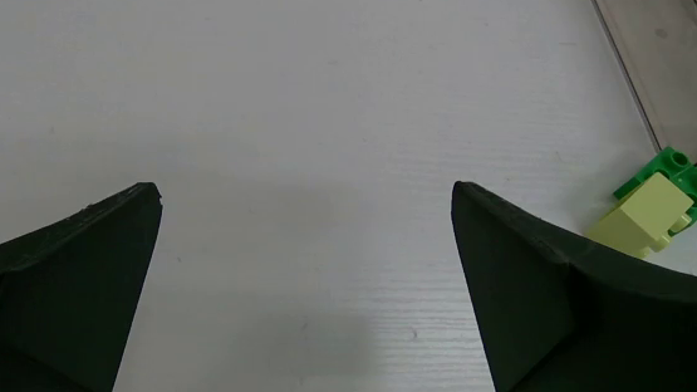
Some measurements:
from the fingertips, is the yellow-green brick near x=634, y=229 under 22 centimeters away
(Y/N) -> Y
